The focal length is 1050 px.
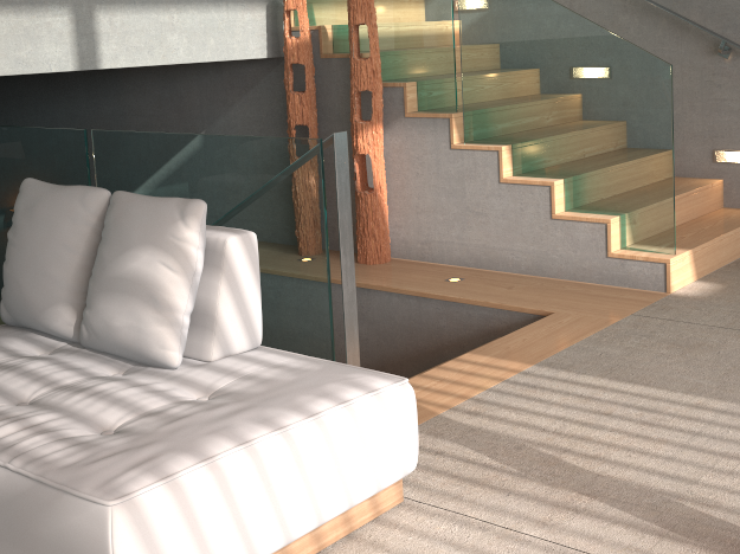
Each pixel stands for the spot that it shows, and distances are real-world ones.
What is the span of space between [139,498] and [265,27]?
445 cm

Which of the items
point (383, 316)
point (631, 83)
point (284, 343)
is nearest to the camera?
point (284, 343)

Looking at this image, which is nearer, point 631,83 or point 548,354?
point 548,354

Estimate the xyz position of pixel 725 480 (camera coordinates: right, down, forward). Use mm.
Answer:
(1032, 588, 3050)

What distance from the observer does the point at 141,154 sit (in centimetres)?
425

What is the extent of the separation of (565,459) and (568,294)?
199cm

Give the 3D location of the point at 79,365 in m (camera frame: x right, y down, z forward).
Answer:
(-0.86, 0.25, 3.23)

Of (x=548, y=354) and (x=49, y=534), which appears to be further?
(x=548, y=354)

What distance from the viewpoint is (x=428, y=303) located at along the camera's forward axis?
539cm

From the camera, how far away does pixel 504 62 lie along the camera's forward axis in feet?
18.1

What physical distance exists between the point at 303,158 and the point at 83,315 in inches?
34.9

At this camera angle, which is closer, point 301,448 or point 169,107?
point 301,448

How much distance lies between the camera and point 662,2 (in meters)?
6.20

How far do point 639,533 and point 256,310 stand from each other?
1307mm

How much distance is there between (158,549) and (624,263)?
3.38 m

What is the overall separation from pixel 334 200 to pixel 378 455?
371 centimetres

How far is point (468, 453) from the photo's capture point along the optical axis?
11.1ft

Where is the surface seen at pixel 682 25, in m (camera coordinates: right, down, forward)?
(1.91, -1.53, 6.15)

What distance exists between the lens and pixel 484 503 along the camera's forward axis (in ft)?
9.93

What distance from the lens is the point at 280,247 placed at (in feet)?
12.5

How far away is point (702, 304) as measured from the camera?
15.8ft

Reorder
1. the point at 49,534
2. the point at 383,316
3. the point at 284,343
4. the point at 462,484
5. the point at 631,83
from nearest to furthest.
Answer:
the point at 49,534 < the point at 462,484 < the point at 284,343 < the point at 631,83 < the point at 383,316

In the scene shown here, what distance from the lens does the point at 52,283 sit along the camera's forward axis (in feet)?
11.4
